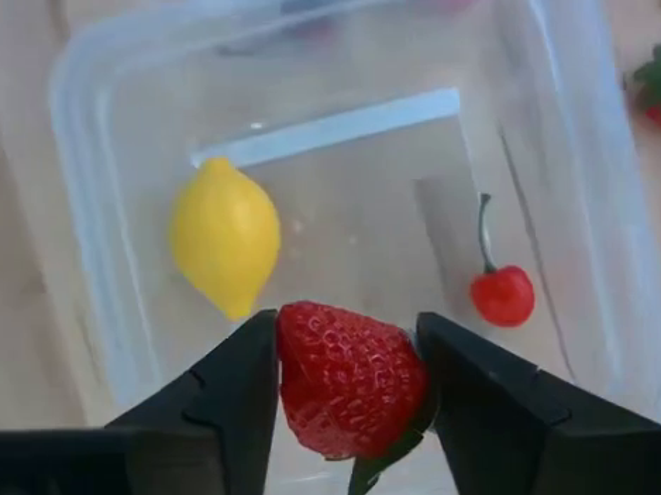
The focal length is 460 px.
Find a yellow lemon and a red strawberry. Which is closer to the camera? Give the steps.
Yellow lemon: pixel (223, 224), depth ≈ 16.6 cm
Red strawberry: pixel (354, 380), depth ≈ 8.9 cm
Comparison: 8.9 < 16.6
Closer: red strawberry
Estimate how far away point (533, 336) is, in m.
0.203
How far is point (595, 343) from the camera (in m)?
0.201
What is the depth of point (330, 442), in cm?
9.2
